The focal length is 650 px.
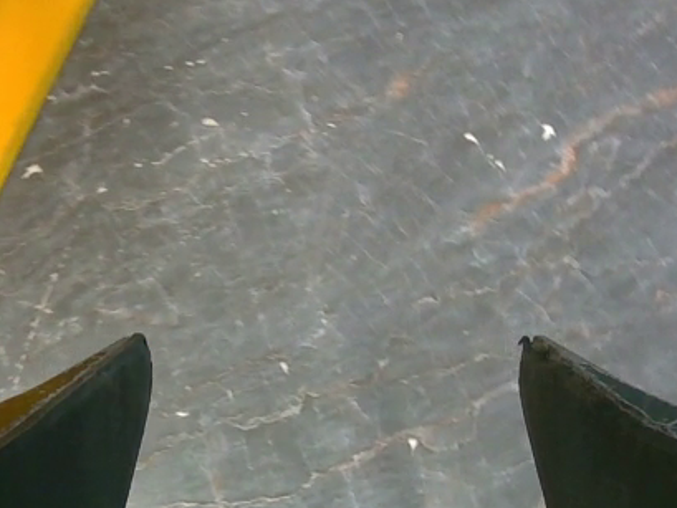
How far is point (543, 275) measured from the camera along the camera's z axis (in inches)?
14.38

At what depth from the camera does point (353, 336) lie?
35.4 centimetres

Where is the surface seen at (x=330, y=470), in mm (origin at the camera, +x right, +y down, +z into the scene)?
(-4, 112, 329)

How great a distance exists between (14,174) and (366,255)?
22.1 centimetres

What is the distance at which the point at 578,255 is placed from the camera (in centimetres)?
37.0

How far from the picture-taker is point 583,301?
35.9 centimetres

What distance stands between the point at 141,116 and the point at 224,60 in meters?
0.064

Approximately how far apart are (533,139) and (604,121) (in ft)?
0.154

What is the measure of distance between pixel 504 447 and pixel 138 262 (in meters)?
0.227

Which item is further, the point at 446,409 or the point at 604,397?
the point at 446,409

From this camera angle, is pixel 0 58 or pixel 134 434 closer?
pixel 134 434

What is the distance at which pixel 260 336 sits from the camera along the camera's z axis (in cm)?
35.5

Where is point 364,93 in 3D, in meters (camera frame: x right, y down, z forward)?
(0.017, -0.100, 0.411)

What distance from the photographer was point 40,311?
0.363 metres

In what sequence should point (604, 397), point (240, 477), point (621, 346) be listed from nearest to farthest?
point (604, 397) < point (240, 477) < point (621, 346)

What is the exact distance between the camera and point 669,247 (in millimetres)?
370

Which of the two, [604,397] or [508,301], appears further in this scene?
[508,301]

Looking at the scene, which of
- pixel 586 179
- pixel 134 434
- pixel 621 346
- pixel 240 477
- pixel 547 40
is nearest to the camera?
pixel 134 434

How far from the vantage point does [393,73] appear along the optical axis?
1.365 feet

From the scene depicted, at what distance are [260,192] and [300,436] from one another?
0.473 ft

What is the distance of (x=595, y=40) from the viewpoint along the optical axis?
423 mm

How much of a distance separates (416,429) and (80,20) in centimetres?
33.7

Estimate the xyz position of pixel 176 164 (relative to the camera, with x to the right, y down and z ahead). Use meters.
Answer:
(-0.098, -0.054, 0.395)
